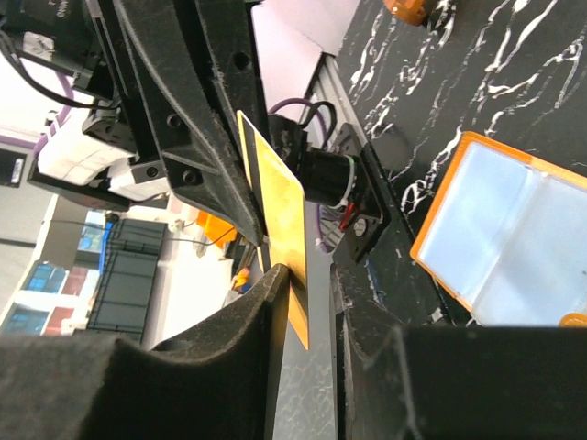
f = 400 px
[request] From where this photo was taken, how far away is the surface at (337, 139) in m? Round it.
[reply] 0.54 m
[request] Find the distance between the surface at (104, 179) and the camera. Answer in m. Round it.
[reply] 0.52 m
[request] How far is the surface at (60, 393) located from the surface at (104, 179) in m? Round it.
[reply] 0.54 m
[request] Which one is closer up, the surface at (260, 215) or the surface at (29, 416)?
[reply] the surface at (29, 416)
